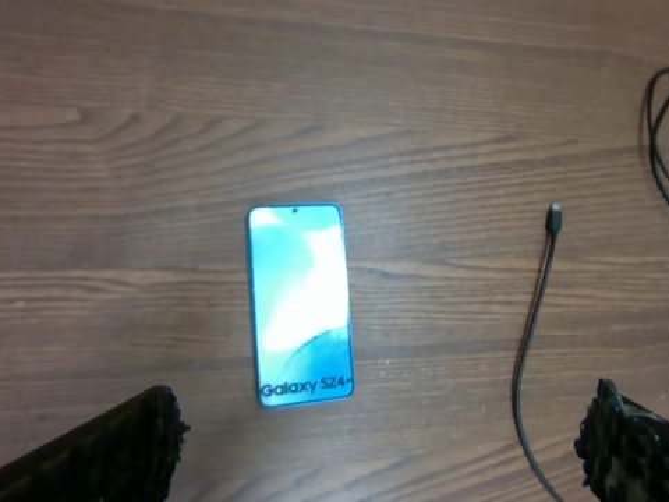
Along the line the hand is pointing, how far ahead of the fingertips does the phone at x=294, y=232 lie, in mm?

Roughly 264mm ahead of the tips.

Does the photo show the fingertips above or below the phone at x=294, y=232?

In the photo, the fingertips are below the phone at x=294, y=232.

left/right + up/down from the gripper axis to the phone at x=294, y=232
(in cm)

The gripper should go 7.7cm to the left and 7.4cm down.

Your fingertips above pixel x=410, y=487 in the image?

Yes.

